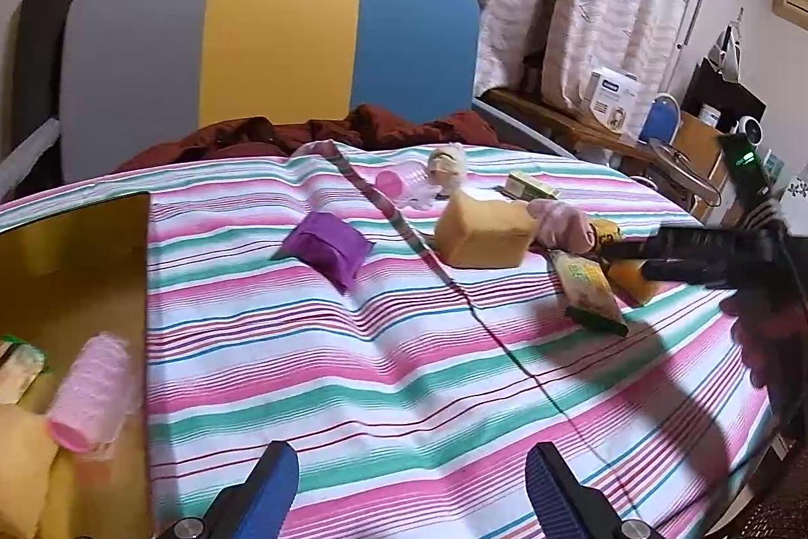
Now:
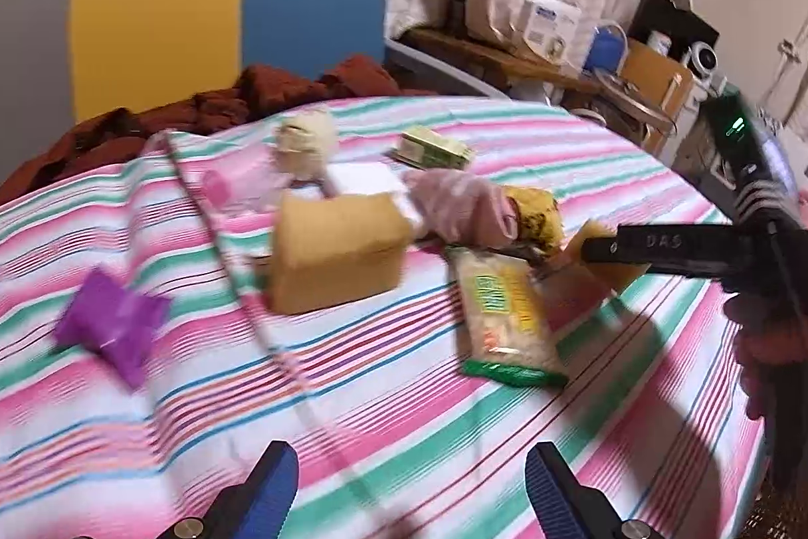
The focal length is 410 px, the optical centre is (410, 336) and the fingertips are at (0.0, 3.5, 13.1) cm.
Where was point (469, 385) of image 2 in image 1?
[568, 322]
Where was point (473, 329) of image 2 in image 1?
[569, 293]
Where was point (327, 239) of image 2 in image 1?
[487, 220]
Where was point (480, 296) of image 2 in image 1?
[573, 275]
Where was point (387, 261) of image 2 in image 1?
[517, 246]
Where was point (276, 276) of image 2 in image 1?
[450, 240]
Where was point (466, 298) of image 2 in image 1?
[562, 278]
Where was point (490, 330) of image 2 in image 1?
[580, 293]
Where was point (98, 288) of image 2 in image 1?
[327, 220]
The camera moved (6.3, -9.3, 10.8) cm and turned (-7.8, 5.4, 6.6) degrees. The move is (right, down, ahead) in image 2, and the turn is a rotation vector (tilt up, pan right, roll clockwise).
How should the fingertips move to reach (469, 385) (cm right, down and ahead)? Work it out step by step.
In image 1: (568, 322)
Lens distortion: small
Without the rotation = (568, 322) rotated by (7.8, -5.4, -6.6) degrees = (522, 251)
Parallax in y = 251 - 385 = -134 px
Pixels from centre = 251 - 336 = -85 px
Depth = (focal length * move down - pixels from centre * move ahead) / parallax = (410 * (-9.3) - (-85) * 10.8) / (-134) = (-3813 - (-918)) / (-134) = -2895 / (-134) = 21.6 cm
Right of the camera = (x - centre x) * depth / focal length = (469 - 410) * 21.6 / 410 = 3.1 cm
Down from the camera = (y - centre y) * depth / focal length = (385 - 336) * 21.6 / 410 = 2.6 cm
From the fingertips = (right, down, depth) - fingertips = (3.1, 2.6, 21.6) - (0.0, 3.5, 13.1) = (3.1, -0.9, 8.5) cm
Between the fingers? no
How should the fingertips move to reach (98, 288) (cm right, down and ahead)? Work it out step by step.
In image 1: (327, 220)
Lens distortion: too large to triangulate
Estimated depth ~ 17.3 cm
Right of the camera ~ -16.9 cm
Down from the camera ~ -2.6 cm
From the fingertips = (right, down, depth) - fingertips = (-16.9, -2.6, 17.3) - (0.0, 3.5, 13.1) = (-16.9, -6.1, 4.2) cm
Between the fingers? no
